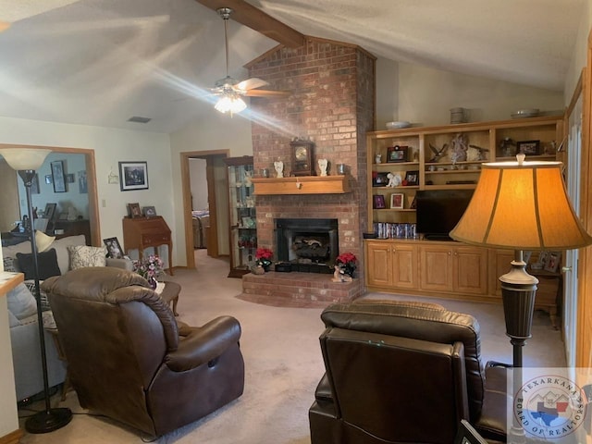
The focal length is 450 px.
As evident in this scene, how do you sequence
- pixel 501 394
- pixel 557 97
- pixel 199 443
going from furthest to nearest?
pixel 557 97
pixel 199 443
pixel 501 394

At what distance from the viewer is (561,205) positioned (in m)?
1.48

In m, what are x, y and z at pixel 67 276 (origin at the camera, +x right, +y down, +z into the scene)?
(-1.34, 0.32, 2.63)

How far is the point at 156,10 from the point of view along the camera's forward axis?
4.14m

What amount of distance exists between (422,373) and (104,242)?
5.94 m

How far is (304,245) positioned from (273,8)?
2980 mm

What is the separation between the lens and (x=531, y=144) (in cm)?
499

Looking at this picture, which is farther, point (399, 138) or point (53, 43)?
point (399, 138)

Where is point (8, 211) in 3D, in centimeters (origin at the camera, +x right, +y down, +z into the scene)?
(-524, -19, 818)

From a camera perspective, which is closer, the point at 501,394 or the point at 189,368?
the point at 501,394

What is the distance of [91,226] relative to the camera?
6.62 meters

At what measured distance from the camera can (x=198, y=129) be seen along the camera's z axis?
7.53 metres

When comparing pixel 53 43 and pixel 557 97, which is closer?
pixel 53 43

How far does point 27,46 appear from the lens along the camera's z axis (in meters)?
4.15

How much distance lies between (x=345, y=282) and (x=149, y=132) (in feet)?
13.8

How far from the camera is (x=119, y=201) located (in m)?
6.91

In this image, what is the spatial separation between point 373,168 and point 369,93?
38.0 inches

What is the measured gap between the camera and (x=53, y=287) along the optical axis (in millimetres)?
2641

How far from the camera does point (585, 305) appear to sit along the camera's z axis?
213cm

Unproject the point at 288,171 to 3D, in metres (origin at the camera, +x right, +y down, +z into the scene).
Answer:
(-0.10, -0.67, 5.96)

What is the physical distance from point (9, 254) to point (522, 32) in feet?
16.8

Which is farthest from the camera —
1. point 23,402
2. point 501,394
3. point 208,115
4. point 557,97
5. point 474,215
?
point 208,115

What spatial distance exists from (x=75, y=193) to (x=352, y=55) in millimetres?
5015
